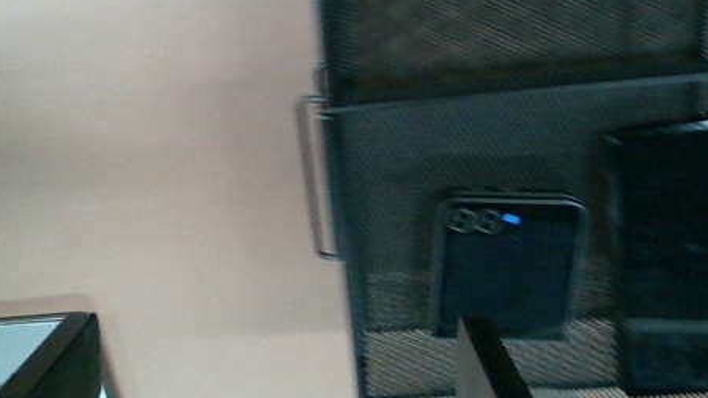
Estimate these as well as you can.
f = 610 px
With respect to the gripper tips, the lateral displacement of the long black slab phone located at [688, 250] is 19.3 cm to the right.
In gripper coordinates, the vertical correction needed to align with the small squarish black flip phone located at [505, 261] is 3.3 cm down.
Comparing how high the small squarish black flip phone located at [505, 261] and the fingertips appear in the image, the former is higher.
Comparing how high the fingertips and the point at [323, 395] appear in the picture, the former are higher.
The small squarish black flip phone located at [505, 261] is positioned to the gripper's right.
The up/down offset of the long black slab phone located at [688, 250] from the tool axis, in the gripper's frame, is 2.6 cm down.
